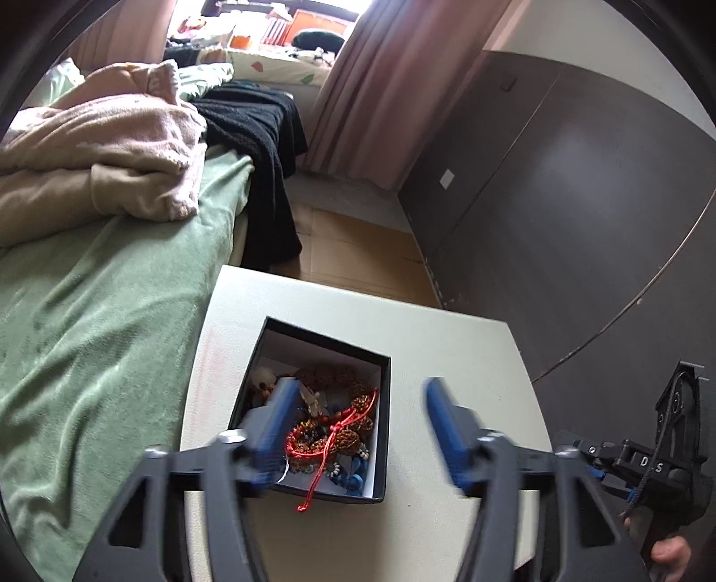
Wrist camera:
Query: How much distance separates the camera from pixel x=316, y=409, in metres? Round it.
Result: 0.20 m
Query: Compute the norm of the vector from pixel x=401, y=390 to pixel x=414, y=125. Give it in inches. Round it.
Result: 59 in
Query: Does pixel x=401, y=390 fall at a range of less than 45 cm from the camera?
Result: yes
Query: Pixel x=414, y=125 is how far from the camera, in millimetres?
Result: 1250 mm
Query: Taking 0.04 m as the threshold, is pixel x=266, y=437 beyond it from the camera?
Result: yes
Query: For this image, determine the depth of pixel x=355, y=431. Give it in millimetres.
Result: 183 mm
